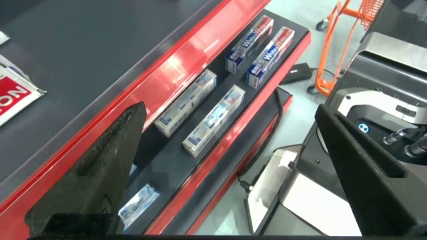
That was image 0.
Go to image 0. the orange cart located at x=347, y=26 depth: 1403 millimeters
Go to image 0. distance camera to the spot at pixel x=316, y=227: 268 millimeters
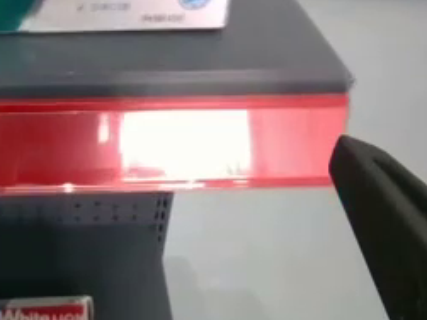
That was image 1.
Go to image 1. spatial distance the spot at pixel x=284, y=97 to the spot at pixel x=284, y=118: 9 millimeters
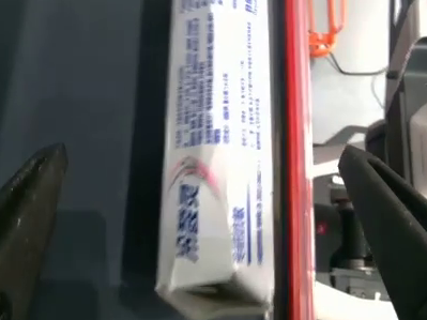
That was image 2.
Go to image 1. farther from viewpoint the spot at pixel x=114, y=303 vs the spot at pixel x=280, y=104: the spot at pixel x=114, y=303
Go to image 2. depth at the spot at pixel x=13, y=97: 189 millimeters
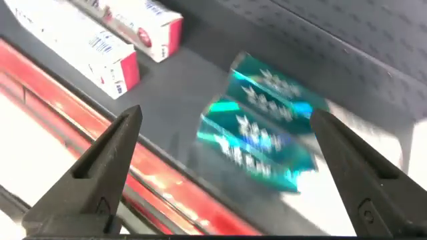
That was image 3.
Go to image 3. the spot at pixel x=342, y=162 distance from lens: 94 millimeters
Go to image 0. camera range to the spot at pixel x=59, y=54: 204 millimeters
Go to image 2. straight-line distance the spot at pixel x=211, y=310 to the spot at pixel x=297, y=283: 75 millimeters
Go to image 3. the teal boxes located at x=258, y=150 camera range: 232 millimeters
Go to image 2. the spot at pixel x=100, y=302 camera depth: 161 millimeters
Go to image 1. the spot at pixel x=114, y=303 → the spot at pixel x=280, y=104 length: 370 millimeters
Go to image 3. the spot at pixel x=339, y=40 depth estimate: 336 millimeters
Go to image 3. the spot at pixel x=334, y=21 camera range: 321 millimeters
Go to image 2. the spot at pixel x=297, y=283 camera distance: 174 millimeters
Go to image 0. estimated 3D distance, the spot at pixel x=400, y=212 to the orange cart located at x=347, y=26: 1685 millimeters
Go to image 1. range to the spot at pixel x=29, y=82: 220 millimeters
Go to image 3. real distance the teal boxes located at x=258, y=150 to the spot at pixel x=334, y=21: 240 millimeters
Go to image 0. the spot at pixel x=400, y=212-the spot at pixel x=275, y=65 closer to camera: the spot at pixel x=400, y=212
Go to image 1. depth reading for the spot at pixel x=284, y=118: 247 millimeters
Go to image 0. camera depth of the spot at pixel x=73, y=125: 170 millimeters
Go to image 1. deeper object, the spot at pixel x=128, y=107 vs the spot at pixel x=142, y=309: the spot at pixel x=142, y=309
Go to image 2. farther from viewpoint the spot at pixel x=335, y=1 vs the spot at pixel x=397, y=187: the spot at pixel x=335, y=1
